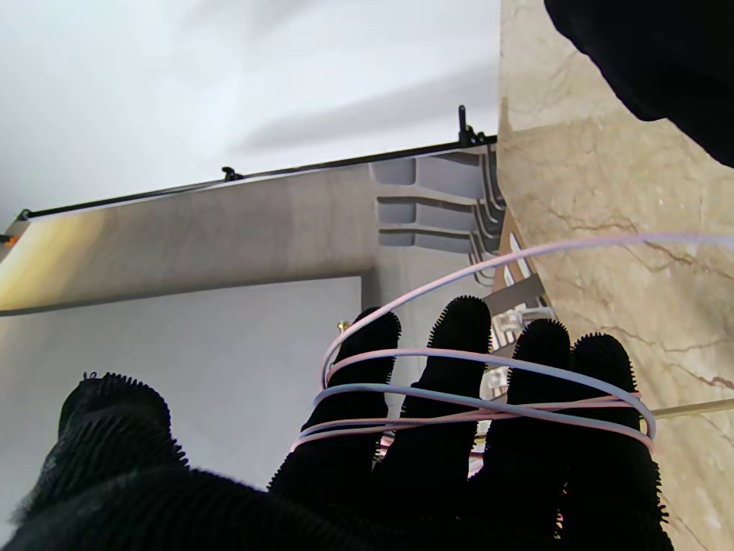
> Estimate how far from the lens the spot at (439, 308) is. Answer in a sentence.
The z-distance from the camera to the spot at (439, 308) is 72.0 centimeters.
> Report the depth value at the spot at (676, 244). Answer in a sentence.
The distance from the camera to the spot at (676, 244) is 30.3 centimeters.
> Checking: how far is the spot at (45, 104) from the spot at (682, 436)? Answer in a sentence.
The distance of the spot at (45, 104) from the spot at (682, 436) is about 204.5 centimeters.
> Is the spot at (45, 104) in excess of 100 centimeters from the lens? Return a boolean.
True
> quick check: the spot at (501, 298) or the spot at (634, 178) closer to cam? Answer in a sentence.
Weighing the spot at (501, 298) against the spot at (634, 178) for camera distance, the nearer is the spot at (634, 178).
> Would you say the spot at (682, 436) lies more than 20 centimeters from where the camera is? Return a boolean.
True
> How far would I have to move to get from the spot at (634, 178) to the spot at (439, 308) in a straight line? Answer in a sentence.
Between the spot at (634, 178) and the spot at (439, 308), the distance is 41.0 centimeters.
> What is the depth value of the spot at (678, 394)? Answer in a sentence.
The camera is separated from the spot at (678, 394) by 32.2 centimeters.
